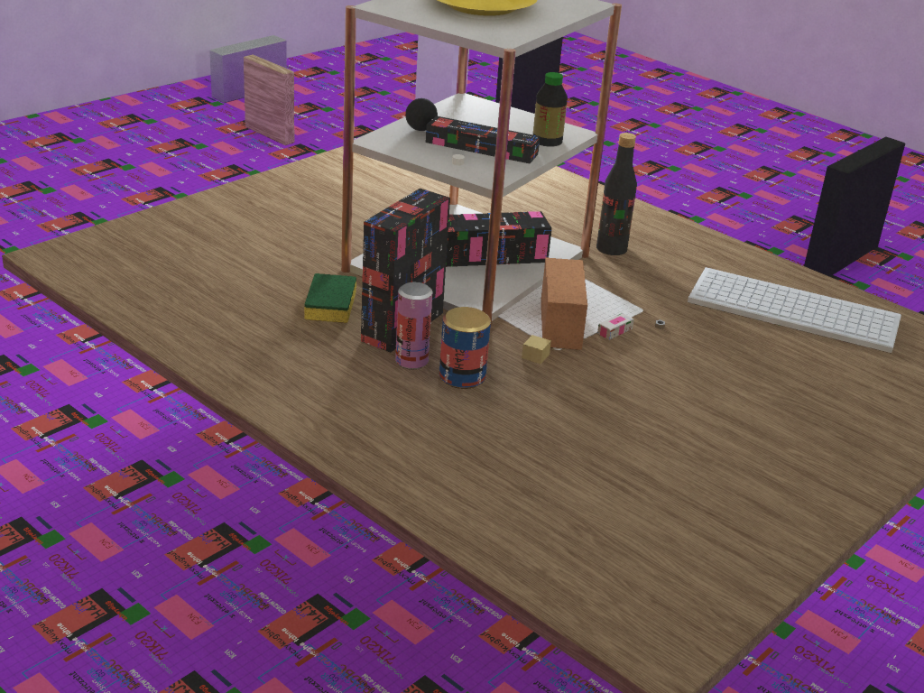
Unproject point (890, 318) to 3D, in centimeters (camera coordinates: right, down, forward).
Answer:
(75.7, -5.0, 218.3)

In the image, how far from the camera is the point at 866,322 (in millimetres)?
2164

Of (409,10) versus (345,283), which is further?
(345,283)

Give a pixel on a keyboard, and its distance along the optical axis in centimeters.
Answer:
(797,309), 218.7 centimeters

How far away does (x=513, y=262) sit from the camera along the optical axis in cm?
226.8

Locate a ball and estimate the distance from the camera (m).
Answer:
[420,114], 2.138 m

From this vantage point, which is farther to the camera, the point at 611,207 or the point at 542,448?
the point at 611,207

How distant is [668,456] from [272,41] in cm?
382.9

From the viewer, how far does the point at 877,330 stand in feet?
7.025

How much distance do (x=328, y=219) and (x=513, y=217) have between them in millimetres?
383

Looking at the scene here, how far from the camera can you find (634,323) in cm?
214.2

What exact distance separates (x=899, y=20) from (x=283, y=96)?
2508 mm

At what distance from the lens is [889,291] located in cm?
404.8

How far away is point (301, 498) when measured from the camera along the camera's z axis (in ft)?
9.621

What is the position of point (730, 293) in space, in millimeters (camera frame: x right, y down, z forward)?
(484, -95, 2229)

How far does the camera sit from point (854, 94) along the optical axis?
207.81 inches

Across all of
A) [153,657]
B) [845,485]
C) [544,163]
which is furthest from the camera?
[153,657]

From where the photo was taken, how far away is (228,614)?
101.87 inches

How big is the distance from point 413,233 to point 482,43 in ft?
1.013
